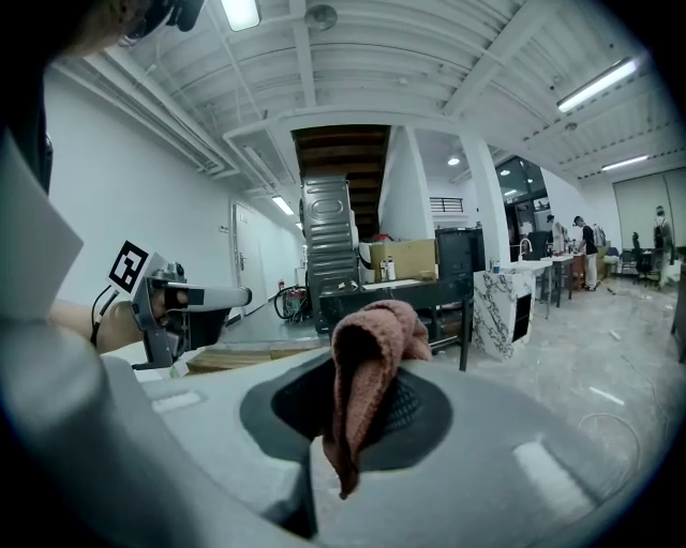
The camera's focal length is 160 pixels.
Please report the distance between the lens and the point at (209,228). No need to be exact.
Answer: Around 1.9 metres.
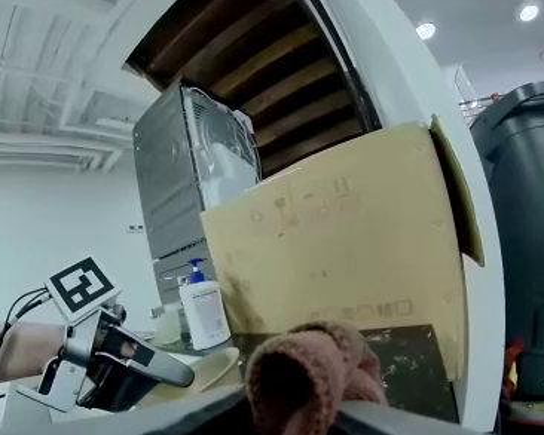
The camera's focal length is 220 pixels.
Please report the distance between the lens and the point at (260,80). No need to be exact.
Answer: Around 1.8 metres.
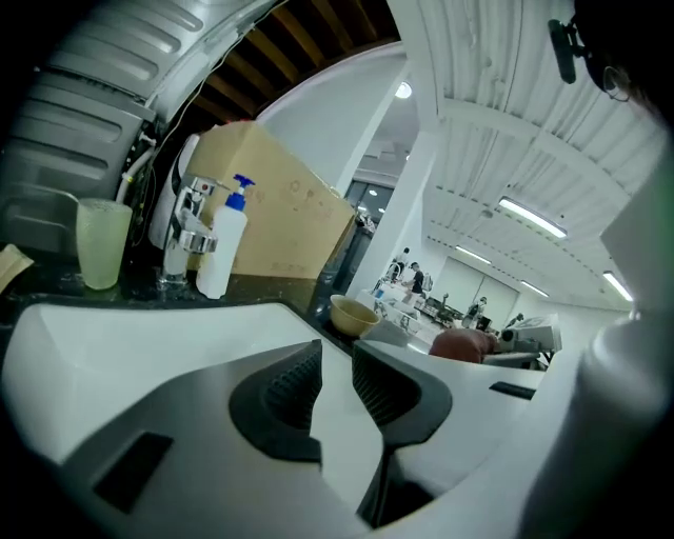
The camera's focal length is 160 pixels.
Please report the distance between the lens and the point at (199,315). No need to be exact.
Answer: Around 0.2 metres.
